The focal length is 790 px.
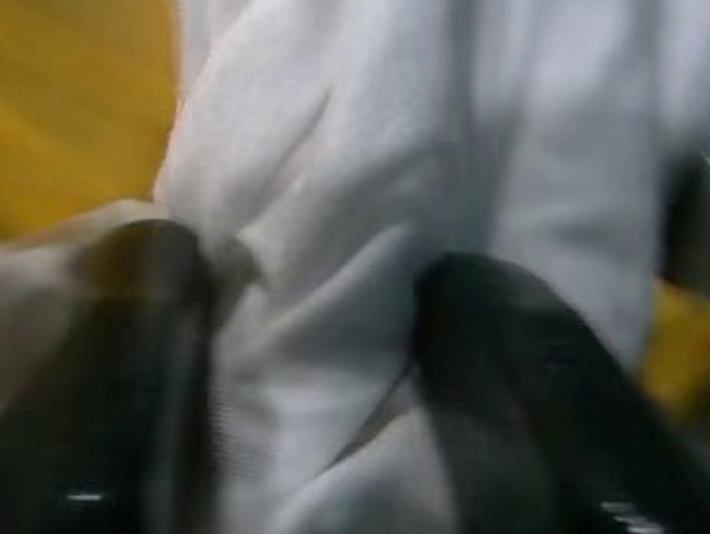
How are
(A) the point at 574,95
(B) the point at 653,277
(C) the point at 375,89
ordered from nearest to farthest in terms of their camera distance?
(C) the point at 375,89
(A) the point at 574,95
(B) the point at 653,277

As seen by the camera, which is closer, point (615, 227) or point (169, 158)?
point (169, 158)

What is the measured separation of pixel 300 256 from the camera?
88 millimetres

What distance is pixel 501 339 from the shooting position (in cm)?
7.9

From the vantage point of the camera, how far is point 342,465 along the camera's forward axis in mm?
89

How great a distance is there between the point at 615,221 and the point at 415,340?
0.145 feet

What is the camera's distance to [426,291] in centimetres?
9.3

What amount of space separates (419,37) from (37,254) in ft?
0.170

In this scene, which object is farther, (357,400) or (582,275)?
(582,275)

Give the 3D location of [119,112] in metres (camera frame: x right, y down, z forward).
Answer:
(-0.032, -0.021, 0.105)

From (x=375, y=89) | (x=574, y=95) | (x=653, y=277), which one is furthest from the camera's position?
(x=653, y=277)

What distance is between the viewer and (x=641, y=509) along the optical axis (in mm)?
63

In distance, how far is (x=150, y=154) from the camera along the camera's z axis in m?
0.106

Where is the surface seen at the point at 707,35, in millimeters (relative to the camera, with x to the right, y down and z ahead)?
(59, -39, 138)

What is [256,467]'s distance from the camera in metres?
0.088

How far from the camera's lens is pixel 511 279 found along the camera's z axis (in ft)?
0.282

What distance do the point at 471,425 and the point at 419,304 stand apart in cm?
1.7

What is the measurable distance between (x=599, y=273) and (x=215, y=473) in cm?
6.6

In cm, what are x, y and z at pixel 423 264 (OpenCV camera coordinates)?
(0.8, 0.0, 9.5)

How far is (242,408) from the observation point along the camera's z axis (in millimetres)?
89

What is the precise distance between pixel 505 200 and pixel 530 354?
1.45 inches
